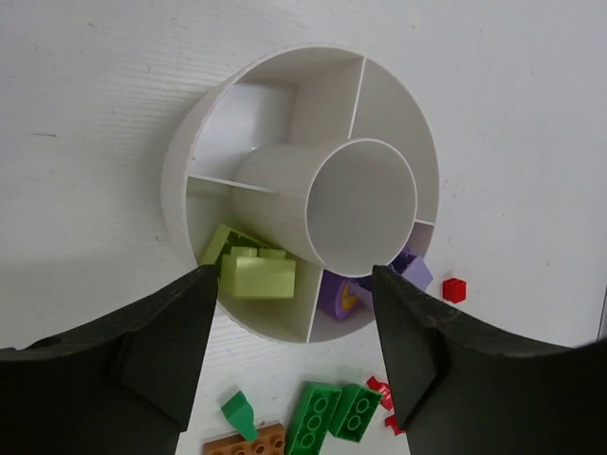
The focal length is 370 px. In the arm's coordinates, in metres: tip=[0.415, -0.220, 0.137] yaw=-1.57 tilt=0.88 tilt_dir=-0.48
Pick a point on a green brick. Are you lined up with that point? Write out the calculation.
Green brick: pixel (358, 402)
Where the gripper would land if it went straight down: (254, 256)
Error right in the picture ≈ 0.117 m
Error up in the picture ≈ -0.152 m
Picture right, in the arm's axes = (cos(yaw), sin(yaw)) = (cos(-1.57), sin(-1.57)) = (0.001, -1.000)
Picture up, in the arm's axes = (-sin(yaw), cos(yaw)) = (1.000, 0.001)
Move = error right × picture right + error up × picture up = 0.117 × (0.001, -1.000) + (-0.152) × (1.000, 0.001) = (-0.152, -0.117) m
Goal = tip + move = (0.415, -0.220) + (-0.152, -0.117) = (0.263, -0.337) m
Length of the move = √((-0.152)² + (-0.117)²) = 0.192 m
Lined up (within 0.02 m)? 0.192 ≥ 0.02, so no
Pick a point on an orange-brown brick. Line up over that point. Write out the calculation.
Orange-brown brick: pixel (270, 441)
Where the gripper would land if it went straight down: (254, 256)
Error right in the picture ≈ 0.039 m
Error up in the picture ≈ -0.168 m
Picture right, in the arm's axes = (cos(yaw), sin(yaw)) = (cos(-1.57), sin(-1.57)) = (0.001, -1.000)
Picture up, in the arm's axes = (-sin(yaw), cos(yaw)) = (1.000, 0.001)
Move = error right × picture right + error up × picture up = 0.039 × (0.001, -1.000) + (-0.168) × (1.000, 0.001) = (-0.168, -0.039) m
Goal = tip + move = (0.415, -0.220) + (-0.168, -0.039) = (0.247, -0.259) m
Length of the move = √((-0.168)² + (-0.039)²) = 0.172 m
Already lined up (within 0.02 m)? 0.172 ≥ 0.02, so no
